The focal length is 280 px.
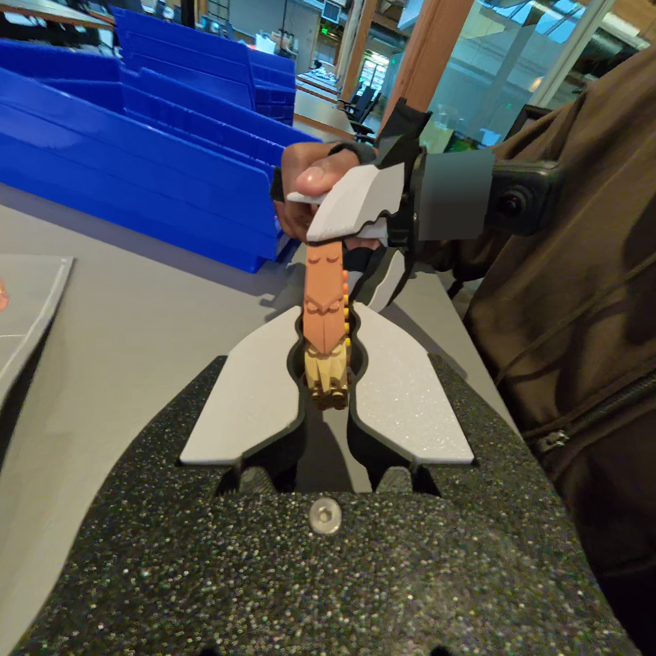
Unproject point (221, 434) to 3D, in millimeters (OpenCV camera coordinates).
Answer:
(-26, 26, 68)

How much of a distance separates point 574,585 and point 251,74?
27.44 inches

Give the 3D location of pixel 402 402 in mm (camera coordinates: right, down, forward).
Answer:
(21, 21, 77)

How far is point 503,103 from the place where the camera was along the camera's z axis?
3.44m

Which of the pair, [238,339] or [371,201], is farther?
[238,339]

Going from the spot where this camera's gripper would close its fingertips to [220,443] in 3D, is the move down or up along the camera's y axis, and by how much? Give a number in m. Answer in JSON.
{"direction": "down", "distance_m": 0.037}

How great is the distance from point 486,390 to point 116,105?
0.56m

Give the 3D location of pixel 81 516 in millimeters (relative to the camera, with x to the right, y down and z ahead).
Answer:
(-110, 84, 122)

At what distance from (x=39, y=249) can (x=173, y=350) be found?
0.15 metres

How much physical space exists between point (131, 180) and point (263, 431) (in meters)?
0.27

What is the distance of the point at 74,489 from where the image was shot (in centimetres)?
12.8

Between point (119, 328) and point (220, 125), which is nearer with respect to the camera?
point (119, 328)

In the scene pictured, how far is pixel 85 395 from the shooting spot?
15.7 cm

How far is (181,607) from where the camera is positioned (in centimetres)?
4.0

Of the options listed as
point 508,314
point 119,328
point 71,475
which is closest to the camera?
point 71,475

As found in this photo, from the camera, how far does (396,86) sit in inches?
57.08

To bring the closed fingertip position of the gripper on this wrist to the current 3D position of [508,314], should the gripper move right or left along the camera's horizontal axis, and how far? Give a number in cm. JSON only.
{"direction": "right", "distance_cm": 19.3}

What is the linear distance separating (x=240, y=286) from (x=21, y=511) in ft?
0.64

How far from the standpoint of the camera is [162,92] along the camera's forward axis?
35.8 cm

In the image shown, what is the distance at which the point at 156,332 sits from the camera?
201 mm

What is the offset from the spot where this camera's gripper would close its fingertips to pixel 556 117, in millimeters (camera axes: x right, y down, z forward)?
(244, -214, 148)

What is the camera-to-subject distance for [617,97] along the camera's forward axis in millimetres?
241

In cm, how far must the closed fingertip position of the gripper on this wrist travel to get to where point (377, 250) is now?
7.7

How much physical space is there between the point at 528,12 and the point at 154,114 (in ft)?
17.51

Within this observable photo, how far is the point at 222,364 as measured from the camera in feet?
0.29

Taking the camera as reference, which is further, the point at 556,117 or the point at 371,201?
the point at 556,117

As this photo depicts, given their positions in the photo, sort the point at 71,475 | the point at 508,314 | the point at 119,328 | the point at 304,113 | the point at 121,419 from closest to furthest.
the point at 71,475, the point at 121,419, the point at 119,328, the point at 508,314, the point at 304,113
